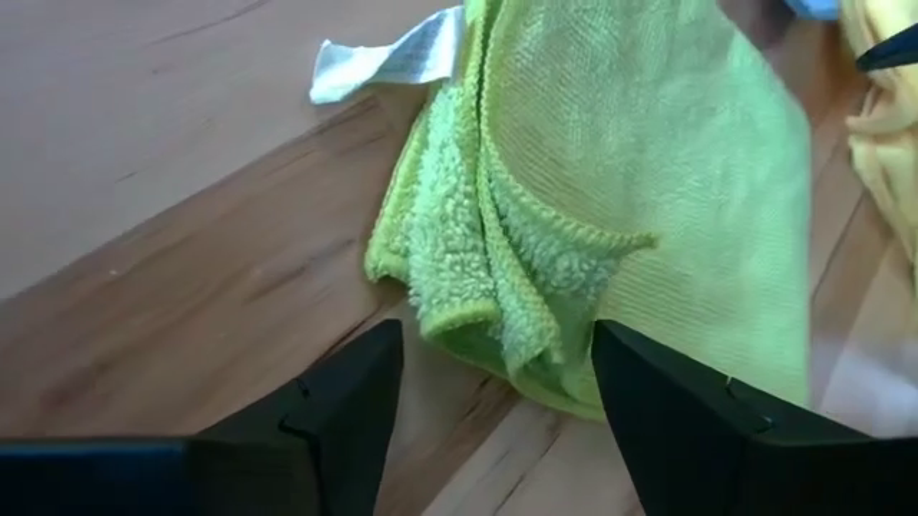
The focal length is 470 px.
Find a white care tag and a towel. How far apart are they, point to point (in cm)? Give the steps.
White care tag: pixel (416, 62), depth ≈ 11.2 cm
Towel: pixel (597, 195), depth ≈ 13.4 cm
Difference across the image ≈ 5.8 cm
Depth difference = 13.4 − 11.2 = 2.2 cm
Total distance = √(difference across the image² + depth difference²) = √(5.8² + 2.2²) = 6.2 cm
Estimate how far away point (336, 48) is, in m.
0.107
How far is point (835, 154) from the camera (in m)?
0.253
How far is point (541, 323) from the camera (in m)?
0.097
